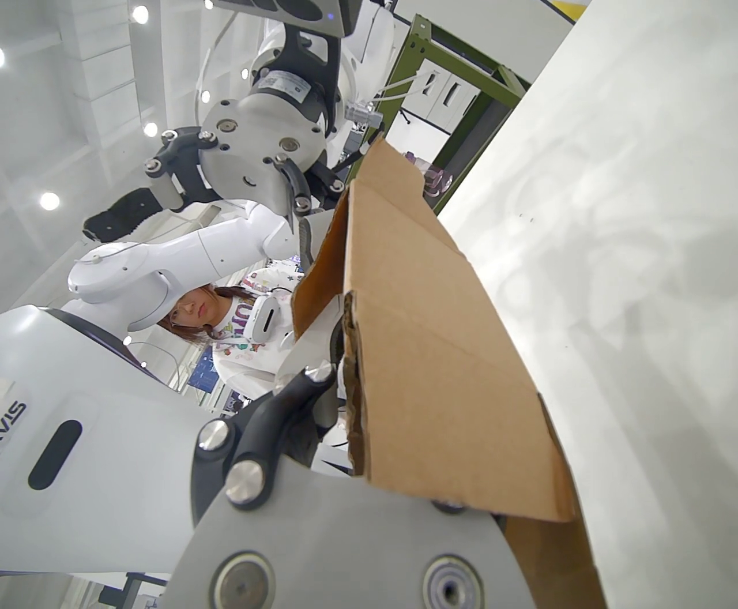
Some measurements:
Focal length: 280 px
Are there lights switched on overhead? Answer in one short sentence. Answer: Yes, several round lights are glowing overhead.
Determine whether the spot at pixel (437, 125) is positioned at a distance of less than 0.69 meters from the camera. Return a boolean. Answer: False
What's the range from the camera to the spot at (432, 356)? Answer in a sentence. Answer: The distance from the camera to the spot at (432, 356) comes out to 0.074 meters.
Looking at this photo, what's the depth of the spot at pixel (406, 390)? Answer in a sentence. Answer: From the viewpoint of this photo, the spot at pixel (406, 390) is 0.063 meters away.
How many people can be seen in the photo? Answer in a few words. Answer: One person
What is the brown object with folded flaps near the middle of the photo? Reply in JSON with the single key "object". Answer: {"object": "cardboard box"}
